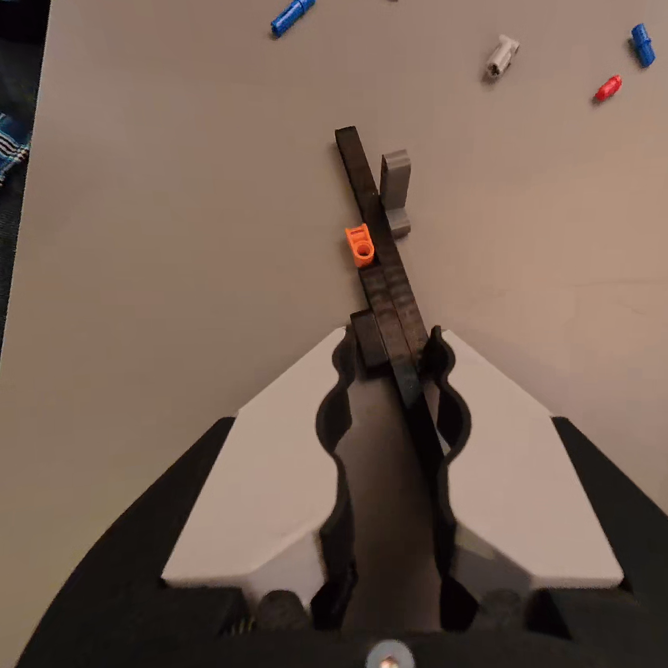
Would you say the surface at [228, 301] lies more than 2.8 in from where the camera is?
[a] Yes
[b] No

[a]

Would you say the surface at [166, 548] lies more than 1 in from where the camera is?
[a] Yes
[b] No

[a]

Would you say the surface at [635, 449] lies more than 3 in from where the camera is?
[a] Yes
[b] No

[a]

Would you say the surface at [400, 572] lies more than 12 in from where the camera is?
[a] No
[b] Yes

[a]

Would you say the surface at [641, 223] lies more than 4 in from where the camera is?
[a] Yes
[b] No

[a]

